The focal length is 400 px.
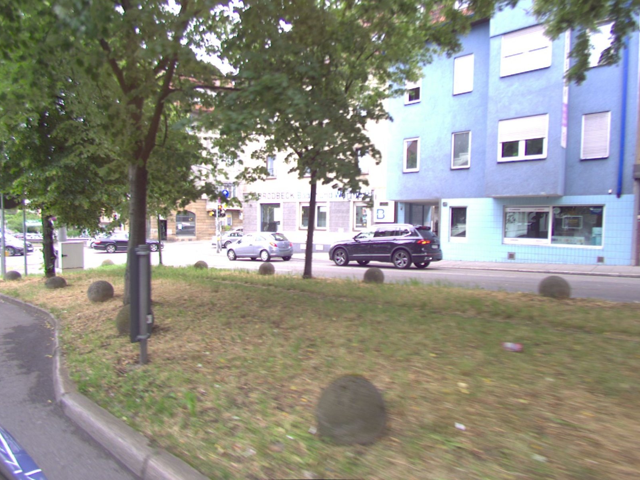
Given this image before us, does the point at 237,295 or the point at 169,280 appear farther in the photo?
the point at 169,280

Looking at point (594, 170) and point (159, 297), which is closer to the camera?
point (159, 297)

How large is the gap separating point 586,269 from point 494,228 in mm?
4050

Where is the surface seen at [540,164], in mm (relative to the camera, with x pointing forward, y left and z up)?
(15011, -8245, 2741)

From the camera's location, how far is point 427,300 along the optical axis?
672 centimetres

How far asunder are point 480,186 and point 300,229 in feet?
39.6

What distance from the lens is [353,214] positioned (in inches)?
946

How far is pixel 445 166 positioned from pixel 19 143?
15814mm

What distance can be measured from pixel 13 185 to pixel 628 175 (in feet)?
65.9

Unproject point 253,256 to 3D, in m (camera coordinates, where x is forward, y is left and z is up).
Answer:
(19.82, 3.29, -0.80)

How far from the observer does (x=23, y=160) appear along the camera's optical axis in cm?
1186

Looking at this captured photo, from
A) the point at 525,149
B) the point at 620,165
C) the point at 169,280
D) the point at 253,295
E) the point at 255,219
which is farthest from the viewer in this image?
the point at 255,219

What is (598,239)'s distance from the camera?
1485cm

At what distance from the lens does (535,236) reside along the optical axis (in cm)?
1648

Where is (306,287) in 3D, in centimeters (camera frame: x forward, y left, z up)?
(838, 29, -97)

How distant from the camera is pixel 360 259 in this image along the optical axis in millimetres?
15727

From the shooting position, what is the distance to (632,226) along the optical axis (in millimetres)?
14066

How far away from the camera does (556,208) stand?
15.6 meters

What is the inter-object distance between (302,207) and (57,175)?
16.7 metres

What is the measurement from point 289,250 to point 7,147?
38.5ft

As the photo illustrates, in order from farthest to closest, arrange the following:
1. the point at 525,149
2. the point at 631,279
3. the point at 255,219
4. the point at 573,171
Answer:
the point at 255,219, the point at 525,149, the point at 573,171, the point at 631,279

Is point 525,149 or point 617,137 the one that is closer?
point 617,137

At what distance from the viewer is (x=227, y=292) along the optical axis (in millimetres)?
8028
